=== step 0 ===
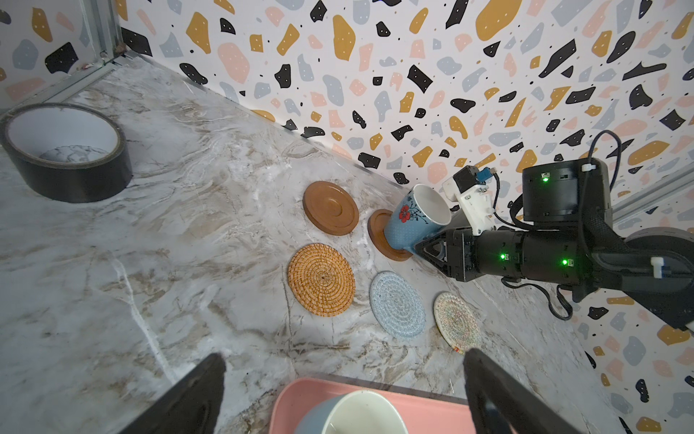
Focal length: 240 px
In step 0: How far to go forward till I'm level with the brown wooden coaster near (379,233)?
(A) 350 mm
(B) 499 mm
A

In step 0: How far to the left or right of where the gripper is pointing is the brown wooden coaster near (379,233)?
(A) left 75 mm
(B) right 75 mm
B

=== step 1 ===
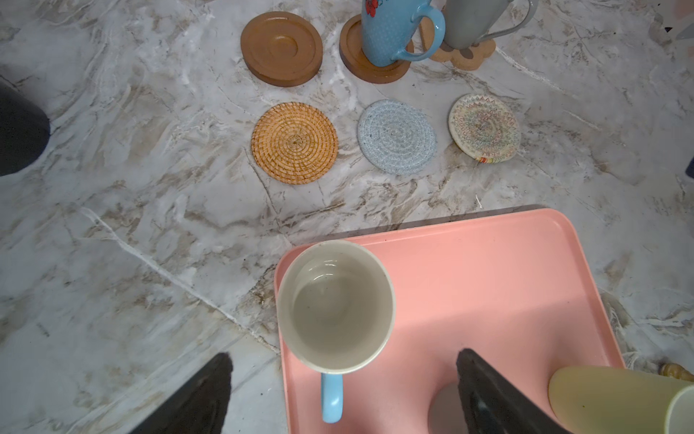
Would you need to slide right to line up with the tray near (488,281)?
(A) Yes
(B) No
A

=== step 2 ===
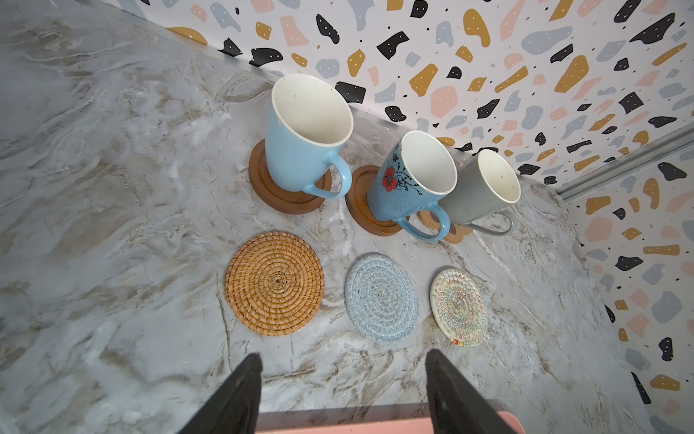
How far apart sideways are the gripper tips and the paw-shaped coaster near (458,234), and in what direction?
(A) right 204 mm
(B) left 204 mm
A

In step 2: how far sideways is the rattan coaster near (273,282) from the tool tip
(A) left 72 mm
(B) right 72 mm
A

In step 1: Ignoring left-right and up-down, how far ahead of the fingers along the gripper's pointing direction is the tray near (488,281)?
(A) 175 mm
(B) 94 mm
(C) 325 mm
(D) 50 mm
A

